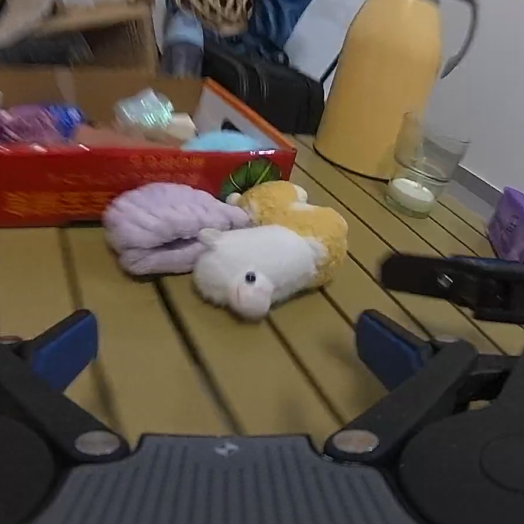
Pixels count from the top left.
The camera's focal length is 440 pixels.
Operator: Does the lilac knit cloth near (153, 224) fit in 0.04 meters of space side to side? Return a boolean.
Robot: false
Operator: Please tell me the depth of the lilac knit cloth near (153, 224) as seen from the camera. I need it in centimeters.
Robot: 28.8
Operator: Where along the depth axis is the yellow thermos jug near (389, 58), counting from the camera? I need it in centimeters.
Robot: 50.2
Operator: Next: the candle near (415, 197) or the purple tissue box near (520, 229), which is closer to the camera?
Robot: purple tissue box
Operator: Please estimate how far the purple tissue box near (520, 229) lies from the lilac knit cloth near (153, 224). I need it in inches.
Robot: 15.1
